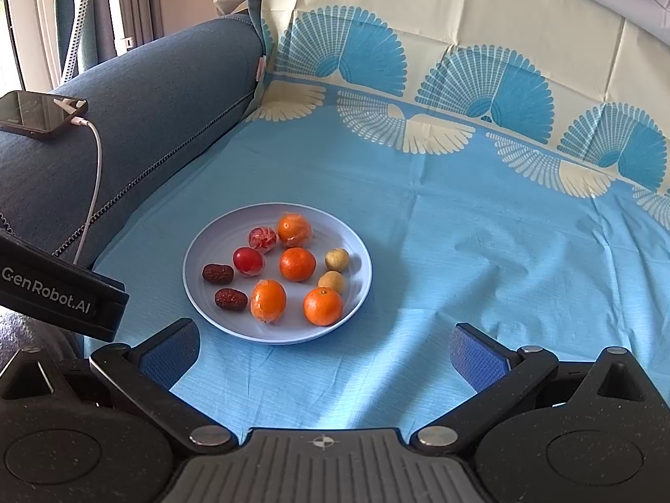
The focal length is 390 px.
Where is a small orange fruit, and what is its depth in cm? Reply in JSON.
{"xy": [266, 301], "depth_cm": 36.1}
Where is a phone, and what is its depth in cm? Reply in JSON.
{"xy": [32, 114], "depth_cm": 34.8}
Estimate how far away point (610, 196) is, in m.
0.58
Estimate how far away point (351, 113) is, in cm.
72.0
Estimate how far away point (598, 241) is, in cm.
49.0
